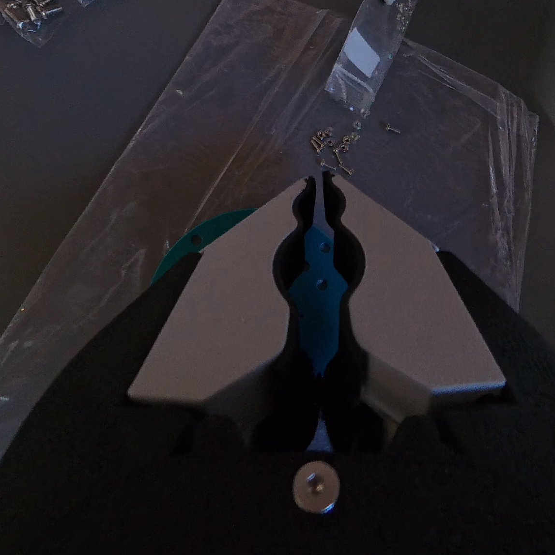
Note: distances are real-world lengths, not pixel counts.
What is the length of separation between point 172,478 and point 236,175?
0.419ft

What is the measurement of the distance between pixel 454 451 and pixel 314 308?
3.74 inches

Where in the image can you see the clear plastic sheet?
(242, 113)

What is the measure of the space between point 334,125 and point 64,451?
153mm

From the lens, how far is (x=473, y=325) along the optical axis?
0.07 meters

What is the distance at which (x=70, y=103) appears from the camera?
166 mm

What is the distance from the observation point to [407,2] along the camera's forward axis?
14.7 centimetres

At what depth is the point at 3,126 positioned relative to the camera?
6.41 inches

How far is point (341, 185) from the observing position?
0.12 metres

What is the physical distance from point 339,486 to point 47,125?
174mm

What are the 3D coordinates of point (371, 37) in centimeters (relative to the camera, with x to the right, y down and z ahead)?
(3.9, -10.1, 14.7)

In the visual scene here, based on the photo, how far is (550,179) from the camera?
172 mm

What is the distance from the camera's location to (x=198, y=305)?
0.280ft

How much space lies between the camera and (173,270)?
95 millimetres

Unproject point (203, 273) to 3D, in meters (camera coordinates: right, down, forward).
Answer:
(-0.016, -0.002, 0.093)
